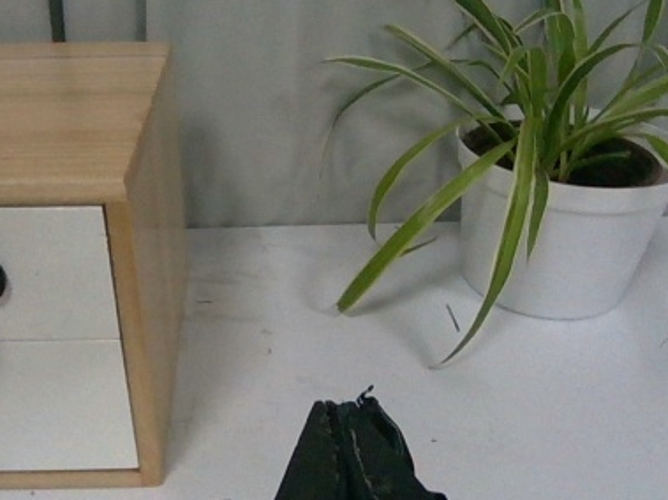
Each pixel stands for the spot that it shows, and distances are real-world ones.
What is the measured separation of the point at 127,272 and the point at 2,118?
0.417ft

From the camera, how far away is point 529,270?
0.575 metres

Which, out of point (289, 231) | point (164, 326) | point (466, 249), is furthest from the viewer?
point (289, 231)

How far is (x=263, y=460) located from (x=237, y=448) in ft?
0.067

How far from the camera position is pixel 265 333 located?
56.7 centimetres

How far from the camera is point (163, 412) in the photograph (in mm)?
428

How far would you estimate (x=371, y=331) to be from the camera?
0.577 m

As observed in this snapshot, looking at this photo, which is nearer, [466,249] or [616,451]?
[616,451]

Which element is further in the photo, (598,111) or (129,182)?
(598,111)

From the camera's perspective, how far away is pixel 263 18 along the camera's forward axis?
592 millimetres

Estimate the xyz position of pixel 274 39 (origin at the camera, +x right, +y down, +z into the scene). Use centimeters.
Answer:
(-5.2, -18.1, 60.4)

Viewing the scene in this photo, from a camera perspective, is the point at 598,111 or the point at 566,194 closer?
the point at 566,194

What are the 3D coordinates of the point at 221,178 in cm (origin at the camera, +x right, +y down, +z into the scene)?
(-11.0, -6.9, 67.7)

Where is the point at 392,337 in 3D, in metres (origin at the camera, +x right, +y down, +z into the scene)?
(0.045, 0.070, 0.572)

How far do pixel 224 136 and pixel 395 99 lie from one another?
0.159 metres

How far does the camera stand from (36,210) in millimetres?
316

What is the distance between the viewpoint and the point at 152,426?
0.397 metres

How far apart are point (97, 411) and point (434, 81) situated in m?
0.412

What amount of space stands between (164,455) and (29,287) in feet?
0.506

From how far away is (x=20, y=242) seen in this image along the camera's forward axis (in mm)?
323

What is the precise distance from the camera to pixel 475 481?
449 millimetres

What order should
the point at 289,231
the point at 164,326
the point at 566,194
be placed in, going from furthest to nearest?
1. the point at 289,231
2. the point at 566,194
3. the point at 164,326

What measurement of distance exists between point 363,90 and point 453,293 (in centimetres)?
19.6
